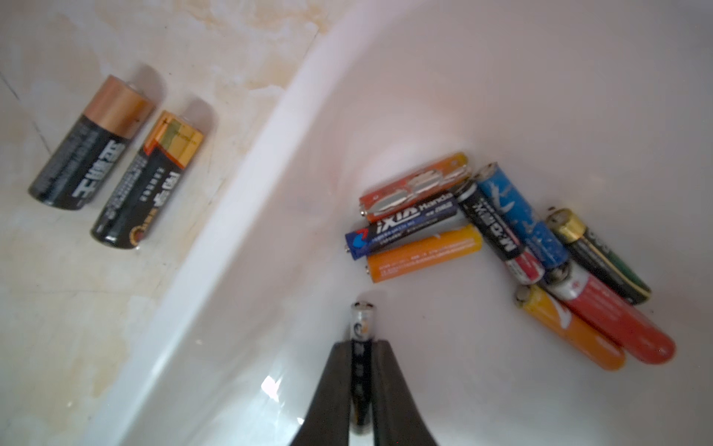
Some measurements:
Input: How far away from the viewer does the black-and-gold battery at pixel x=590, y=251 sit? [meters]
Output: 0.093 m
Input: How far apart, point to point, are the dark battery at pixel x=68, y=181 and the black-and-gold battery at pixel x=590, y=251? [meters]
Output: 0.193 m
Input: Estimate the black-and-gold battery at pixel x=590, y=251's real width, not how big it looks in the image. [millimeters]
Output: 11 mm
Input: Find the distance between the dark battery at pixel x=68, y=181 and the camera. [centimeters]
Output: 9.0 cm
